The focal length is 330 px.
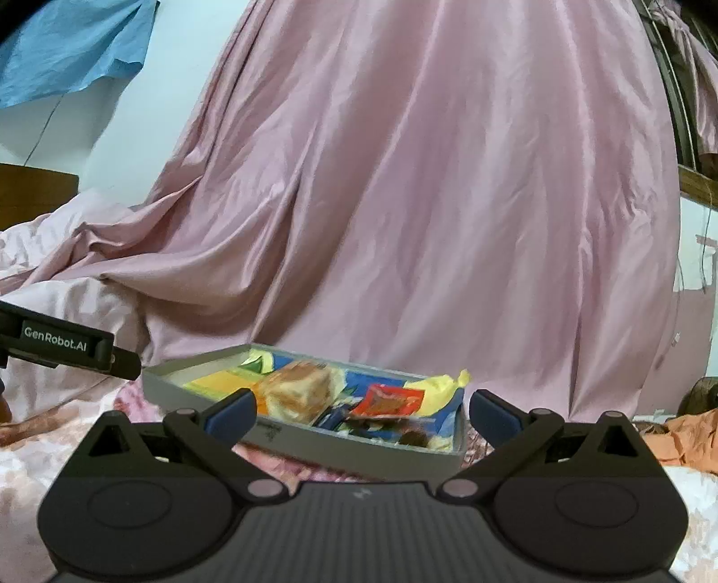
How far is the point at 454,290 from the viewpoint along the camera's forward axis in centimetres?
53.5

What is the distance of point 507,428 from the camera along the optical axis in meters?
0.097

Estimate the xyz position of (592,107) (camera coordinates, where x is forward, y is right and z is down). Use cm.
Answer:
(47.0, 47.8, -42.3)

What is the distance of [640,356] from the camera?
0.461 meters

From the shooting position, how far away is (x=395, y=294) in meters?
0.579

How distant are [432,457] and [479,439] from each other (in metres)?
0.127

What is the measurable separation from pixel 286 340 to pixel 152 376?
1.064ft

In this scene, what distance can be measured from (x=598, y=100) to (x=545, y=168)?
254 millimetres

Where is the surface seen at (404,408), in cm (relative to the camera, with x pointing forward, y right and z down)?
(41.4, 5.3, 12.5)

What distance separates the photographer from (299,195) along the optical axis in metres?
0.519

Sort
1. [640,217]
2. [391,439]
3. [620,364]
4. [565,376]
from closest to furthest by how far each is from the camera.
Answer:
[391,439], [640,217], [620,364], [565,376]

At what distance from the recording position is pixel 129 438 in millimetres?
62

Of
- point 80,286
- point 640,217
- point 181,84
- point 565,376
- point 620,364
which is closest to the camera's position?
point 80,286

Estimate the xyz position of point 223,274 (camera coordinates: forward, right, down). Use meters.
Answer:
(0.490, -0.220, -0.057)

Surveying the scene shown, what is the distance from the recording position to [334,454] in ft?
0.835

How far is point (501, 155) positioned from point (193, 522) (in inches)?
22.91

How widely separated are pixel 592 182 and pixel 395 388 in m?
0.564

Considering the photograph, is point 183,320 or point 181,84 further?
point 181,84

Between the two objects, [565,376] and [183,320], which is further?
[565,376]

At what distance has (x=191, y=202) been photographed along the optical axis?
557 mm

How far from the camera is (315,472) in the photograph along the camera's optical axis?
276mm

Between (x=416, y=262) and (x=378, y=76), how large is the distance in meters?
0.371
